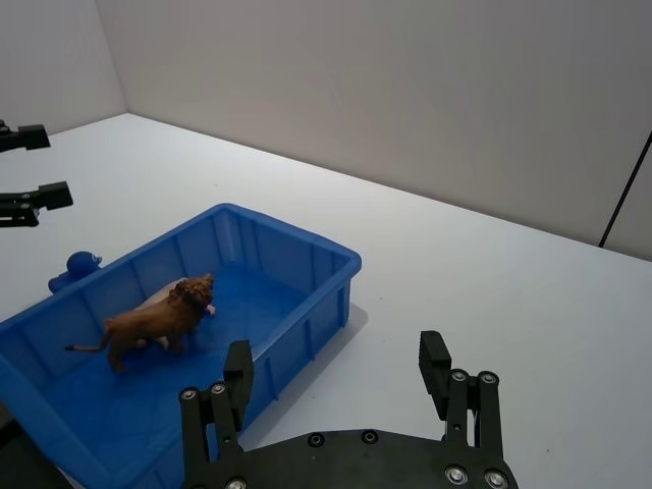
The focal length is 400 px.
pixel (574, 406) camera depth:
0.30 m
pixel (138, 411) z distance from camera:
0.31 m
pixel (138, 411) to pixel (574, 406) dist:
0.33 m
pixel (130, 51) / pixel (206, 155) distance:
0.33 m
